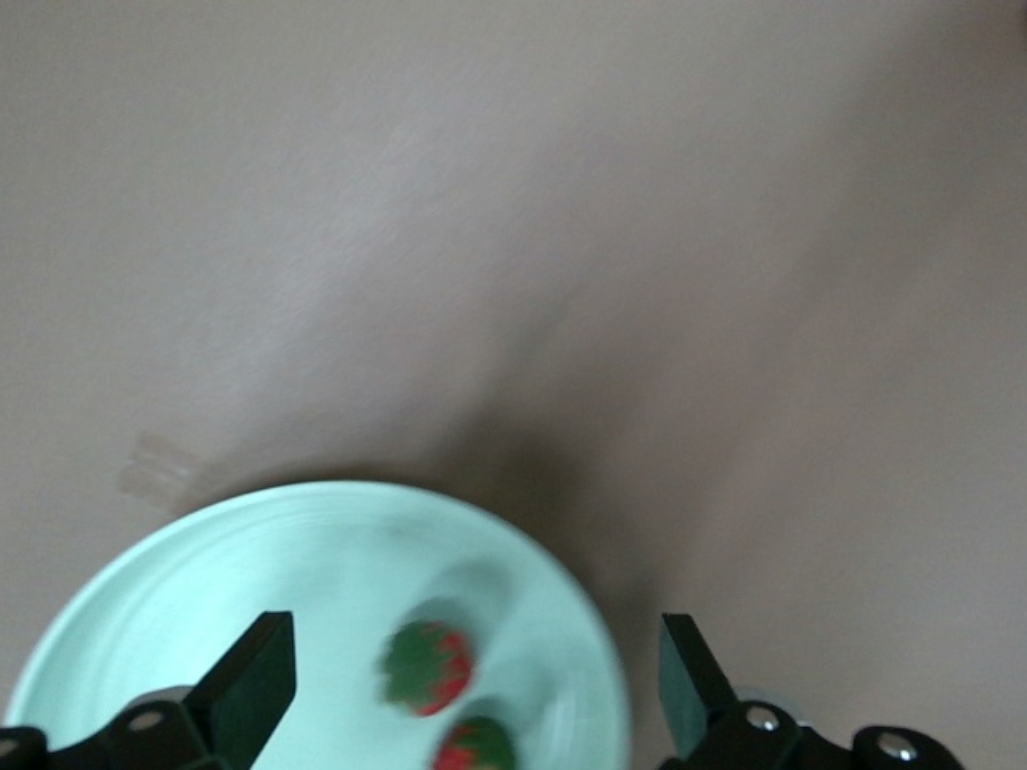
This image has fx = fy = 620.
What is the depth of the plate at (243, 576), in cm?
19.4
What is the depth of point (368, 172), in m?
0.21
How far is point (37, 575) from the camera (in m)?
0.20
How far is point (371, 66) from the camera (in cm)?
20.2
